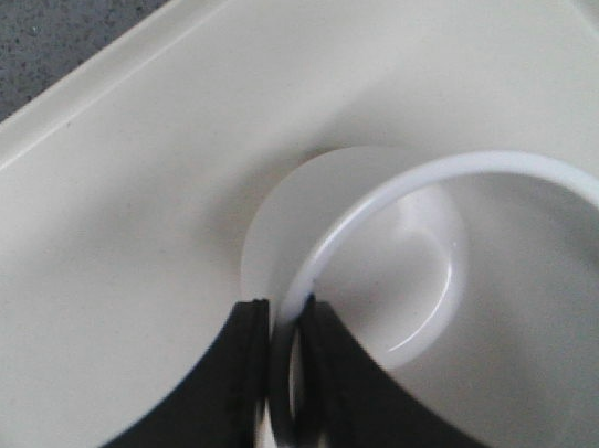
Query: What's the straight distance from the spot at column 171, row 267 over to the spot at column 483, row 109 (m)? Digits only.
Result: 0.140
Query: How far is the spot at column 171, row 267 from where the picture was taken (m)? Digits only.
Result: 0.210
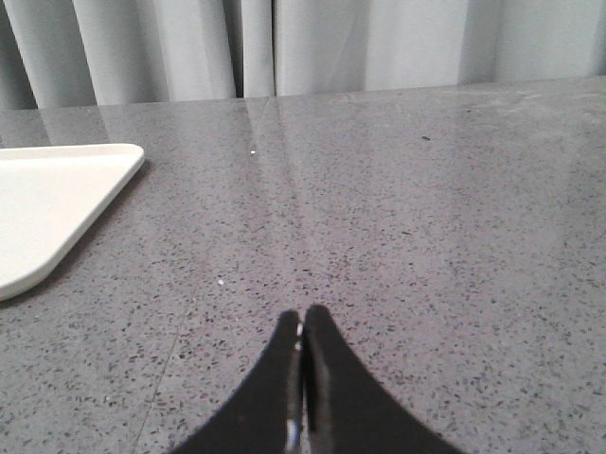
Query: What's the straight distance from the spot at column 427, row 294 over to the spot at column 293, row 349 (m)? Digits only.
Result: 0.164
Query: How far is the spot at column 427, row 294 from where the picture was taken (m)? Digits only.
Result: 0.239
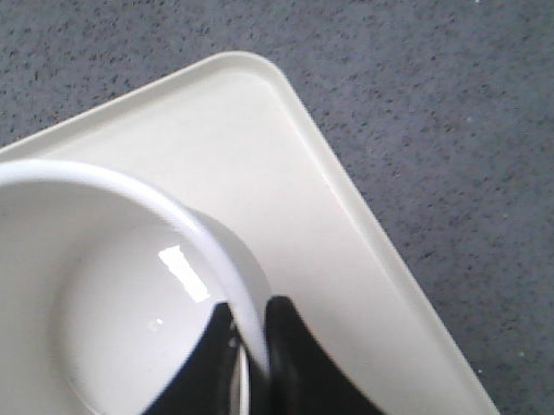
Query: What's the straight distance from the spot at column 284, row 5 over to the spot at column 310, row 301 (m)? Digits only.
Result: 0.196
Query: How far is the spot at column 310, row 301 from where the picture was taken (m)? Digits only.
Result: 0.297
